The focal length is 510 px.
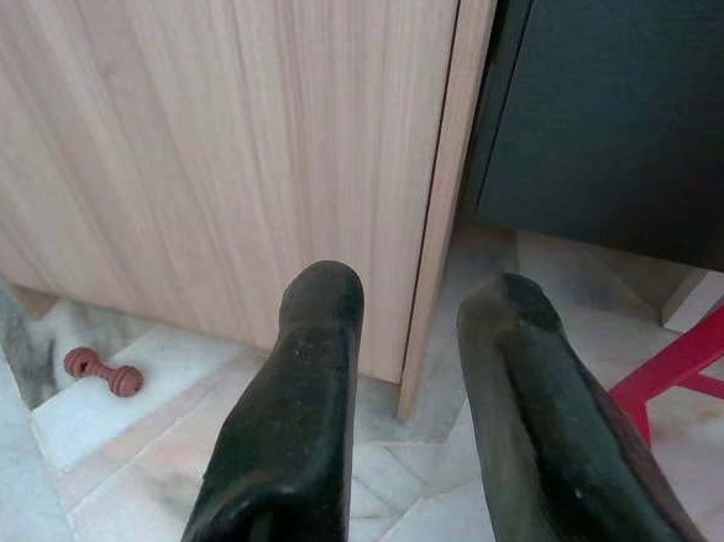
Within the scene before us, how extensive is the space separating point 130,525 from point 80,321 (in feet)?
1.018

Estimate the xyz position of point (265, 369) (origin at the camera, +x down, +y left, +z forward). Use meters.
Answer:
(0.014, 0.014, 0.069)

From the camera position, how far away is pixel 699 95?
40.3cm

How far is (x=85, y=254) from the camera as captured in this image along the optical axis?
21.72 inches

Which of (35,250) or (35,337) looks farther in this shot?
(35,337)

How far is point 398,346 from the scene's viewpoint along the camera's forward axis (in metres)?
0.510

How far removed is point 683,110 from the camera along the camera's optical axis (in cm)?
41.4

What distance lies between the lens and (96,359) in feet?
2.187

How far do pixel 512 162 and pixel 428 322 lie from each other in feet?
0.606

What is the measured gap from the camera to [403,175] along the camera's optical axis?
1.130 ft

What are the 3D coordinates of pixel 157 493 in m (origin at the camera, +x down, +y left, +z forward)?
(0.258, 0.238, 0.578)

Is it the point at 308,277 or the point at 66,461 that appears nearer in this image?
the point at 308,277

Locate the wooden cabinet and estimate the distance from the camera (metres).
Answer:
[225, 143], 0.372 metres

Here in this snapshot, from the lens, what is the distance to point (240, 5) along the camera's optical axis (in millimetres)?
290

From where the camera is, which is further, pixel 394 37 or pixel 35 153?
pixel 35 153

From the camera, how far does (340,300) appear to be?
0.090 metres

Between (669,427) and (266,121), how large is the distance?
0.632 metres

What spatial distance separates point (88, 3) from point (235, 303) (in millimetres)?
301
